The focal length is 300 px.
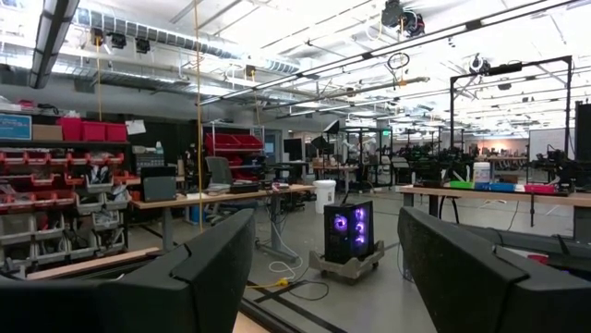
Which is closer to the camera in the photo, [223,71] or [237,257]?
[237,257]

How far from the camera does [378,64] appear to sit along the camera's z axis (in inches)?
176.29

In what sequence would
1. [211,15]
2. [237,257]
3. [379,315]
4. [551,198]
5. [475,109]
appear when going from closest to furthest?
[237,257], [551,198], [379,315], [211,15], [475,109]

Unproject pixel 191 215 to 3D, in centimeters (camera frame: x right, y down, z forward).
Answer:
(-130.0, 58.6, 369.3)

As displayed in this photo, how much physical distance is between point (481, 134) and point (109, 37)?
4.933 m

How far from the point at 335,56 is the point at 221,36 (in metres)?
1.677

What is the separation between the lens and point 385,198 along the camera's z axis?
4.738 m

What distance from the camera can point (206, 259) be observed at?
0.217ft

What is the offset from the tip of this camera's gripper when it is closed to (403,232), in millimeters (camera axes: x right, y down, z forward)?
(26, 4, -7)

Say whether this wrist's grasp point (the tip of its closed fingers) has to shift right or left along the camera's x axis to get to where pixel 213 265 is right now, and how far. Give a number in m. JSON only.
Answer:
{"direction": "left", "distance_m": 0.029}

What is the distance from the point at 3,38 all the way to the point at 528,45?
5.949 metres

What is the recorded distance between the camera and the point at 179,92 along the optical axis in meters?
4.653

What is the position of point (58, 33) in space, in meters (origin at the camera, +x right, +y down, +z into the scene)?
(-2.192, -1.233, 2.721)

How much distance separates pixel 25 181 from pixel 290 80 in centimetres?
381.5

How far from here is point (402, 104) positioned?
15.574 ft

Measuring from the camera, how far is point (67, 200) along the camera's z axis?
5.330 feet

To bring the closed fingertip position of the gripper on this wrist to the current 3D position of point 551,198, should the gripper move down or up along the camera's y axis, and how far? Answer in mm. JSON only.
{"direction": "down", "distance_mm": 124}

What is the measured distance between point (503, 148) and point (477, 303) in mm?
4824

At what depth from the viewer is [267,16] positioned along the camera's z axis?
3.349 meters

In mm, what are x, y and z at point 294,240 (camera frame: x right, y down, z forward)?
(-26, 800, 3267)

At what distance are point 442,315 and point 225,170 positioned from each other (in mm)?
2964

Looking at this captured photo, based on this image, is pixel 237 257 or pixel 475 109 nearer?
pixel 237 257

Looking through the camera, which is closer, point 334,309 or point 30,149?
point 30,149

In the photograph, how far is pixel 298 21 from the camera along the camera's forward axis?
3477 mm

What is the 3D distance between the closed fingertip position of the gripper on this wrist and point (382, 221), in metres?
3.815

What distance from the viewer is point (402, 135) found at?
4.729 metres

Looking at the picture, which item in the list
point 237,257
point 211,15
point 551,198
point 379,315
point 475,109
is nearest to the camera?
point 237,257
